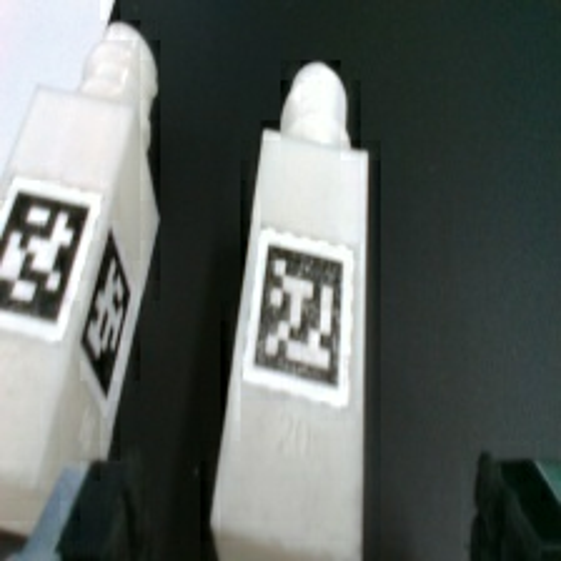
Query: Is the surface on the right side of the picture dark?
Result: Yes, the surface there is dark.
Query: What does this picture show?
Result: Two white, tapered block-like parts with rounded knobs at their ends and black-and-white square markers on their faces lie on a dark surface.
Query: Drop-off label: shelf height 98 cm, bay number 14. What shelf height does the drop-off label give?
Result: The label gives a shelf height of 98 cm.
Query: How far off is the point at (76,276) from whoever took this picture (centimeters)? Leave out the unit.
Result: 9.7
